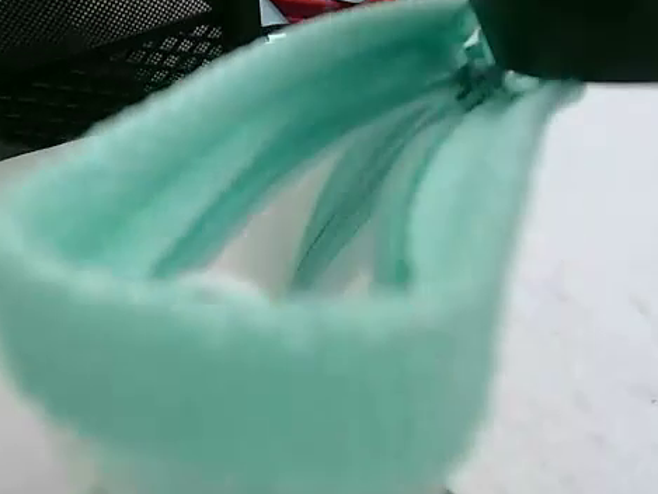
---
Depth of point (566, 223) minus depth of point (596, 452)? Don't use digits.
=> Eighty-six millimetres
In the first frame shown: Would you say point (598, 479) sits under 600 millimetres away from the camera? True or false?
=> True
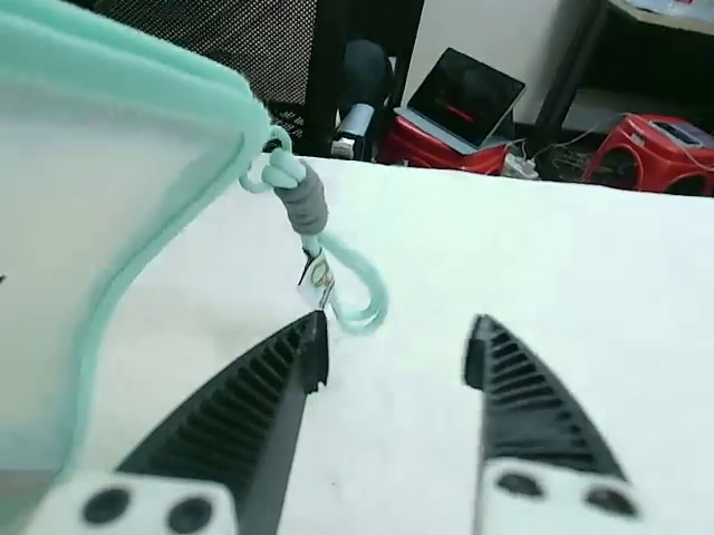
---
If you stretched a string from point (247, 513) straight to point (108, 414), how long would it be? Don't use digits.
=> Two hundred ten millimetres
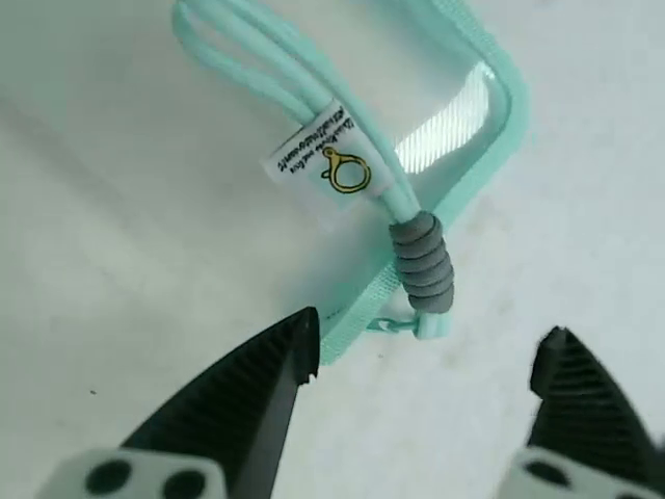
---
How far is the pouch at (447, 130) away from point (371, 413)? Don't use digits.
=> One hundred twenty-seven millimetres
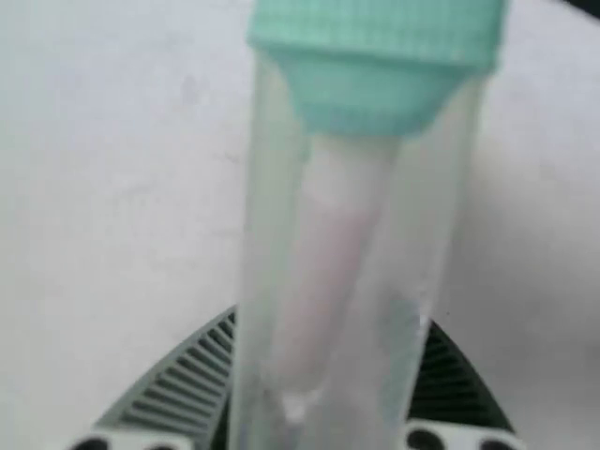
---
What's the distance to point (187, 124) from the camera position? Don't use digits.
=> One hundred ninety-six millimetres
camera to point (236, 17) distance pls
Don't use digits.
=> One hundred eighty-six millimetres
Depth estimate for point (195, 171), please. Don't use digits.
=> One hundred ninety-six millimetres
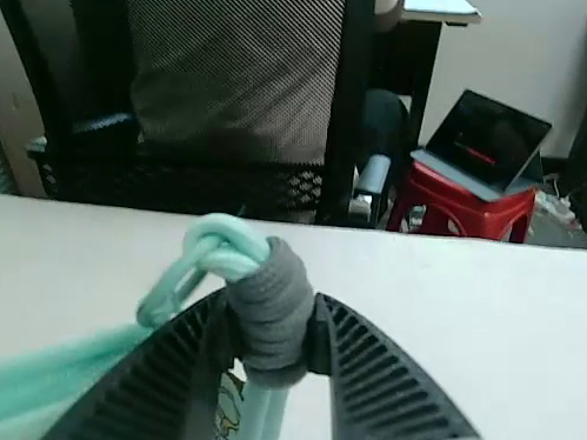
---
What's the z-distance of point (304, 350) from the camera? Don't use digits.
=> One hundred thirty-two millimetres
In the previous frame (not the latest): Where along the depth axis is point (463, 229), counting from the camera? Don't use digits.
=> One hundred sixty-four millimetres
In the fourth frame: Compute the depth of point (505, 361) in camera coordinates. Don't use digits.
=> One hundred sixty-four millimetres
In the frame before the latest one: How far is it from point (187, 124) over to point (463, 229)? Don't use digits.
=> One hundred twenty-nine millimetres
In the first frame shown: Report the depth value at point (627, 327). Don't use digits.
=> Two hundred eighty-six millimetres
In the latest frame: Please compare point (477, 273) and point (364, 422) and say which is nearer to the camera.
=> Point (364, 422)
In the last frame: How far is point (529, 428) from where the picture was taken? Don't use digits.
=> Three hundred forty-six millimetres
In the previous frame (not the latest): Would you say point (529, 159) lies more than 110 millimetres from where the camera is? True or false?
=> True
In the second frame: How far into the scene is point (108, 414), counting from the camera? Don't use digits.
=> Two hundred fifty-seven millimetres
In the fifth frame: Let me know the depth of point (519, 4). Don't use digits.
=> One thousand nine hundred twenty-one millimetres
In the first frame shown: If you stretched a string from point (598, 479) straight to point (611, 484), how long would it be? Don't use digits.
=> Five millimetres
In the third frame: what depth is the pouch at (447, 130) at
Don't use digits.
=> One hundred ninety-five millimetres
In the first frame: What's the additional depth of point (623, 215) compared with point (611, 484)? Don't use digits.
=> Ninety-eight millimetres
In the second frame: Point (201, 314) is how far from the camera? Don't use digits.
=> Three hundred twenty millimetres
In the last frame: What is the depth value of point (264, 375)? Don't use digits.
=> One hundred thirty-one millimetres
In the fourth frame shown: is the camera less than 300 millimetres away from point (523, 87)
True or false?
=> True
